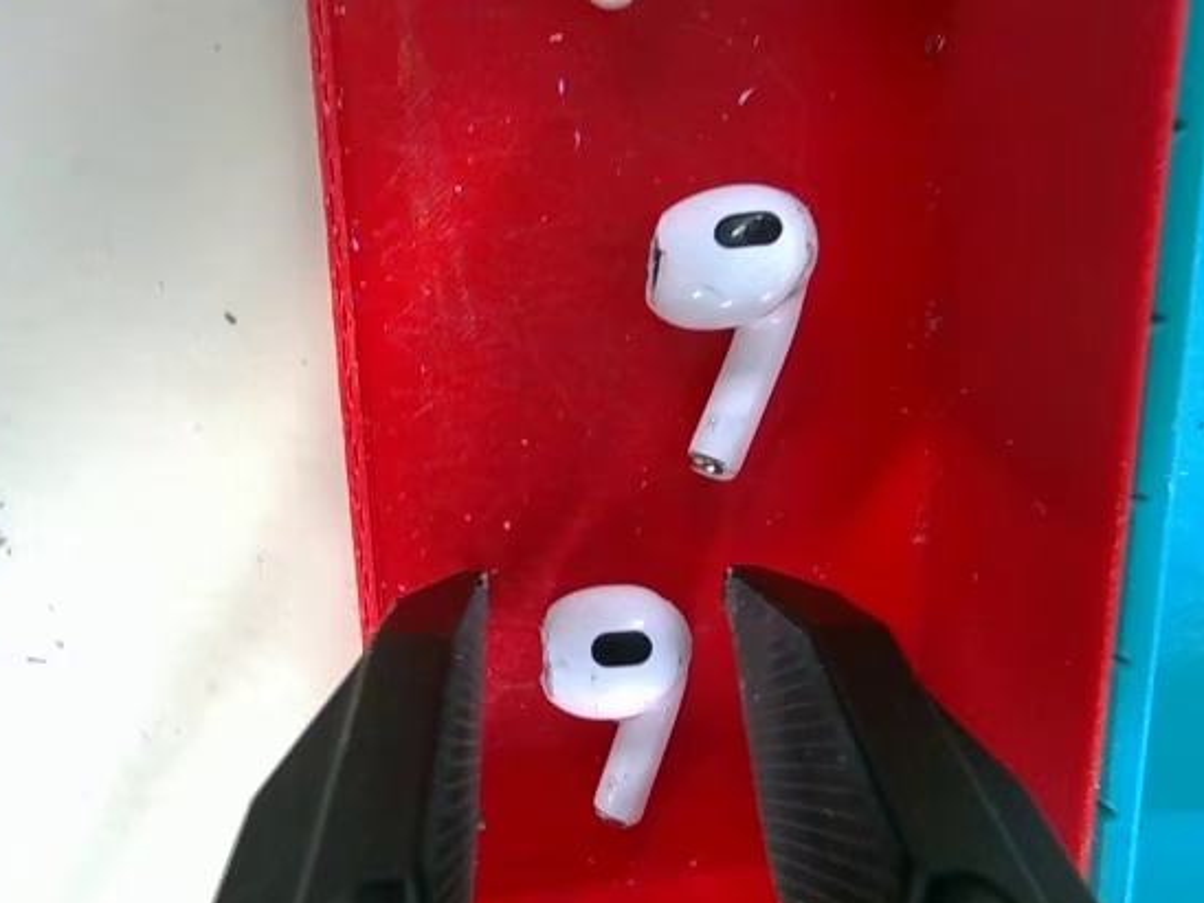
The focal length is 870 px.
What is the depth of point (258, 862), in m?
0.062
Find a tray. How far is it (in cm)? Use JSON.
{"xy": [488, 328], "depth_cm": 11.3}
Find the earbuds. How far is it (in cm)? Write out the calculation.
Position in the image: (614, 653)
Opposite edges: (616, 585), (616, 825)
Apparent span = 825 - 585 = 240 px
True span: about 3.3 cm
Depth = focal length * true span / apparent span = 870 * 3.3 / 240 = 12.0 cm
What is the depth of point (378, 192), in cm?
10.7
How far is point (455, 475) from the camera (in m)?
0.116
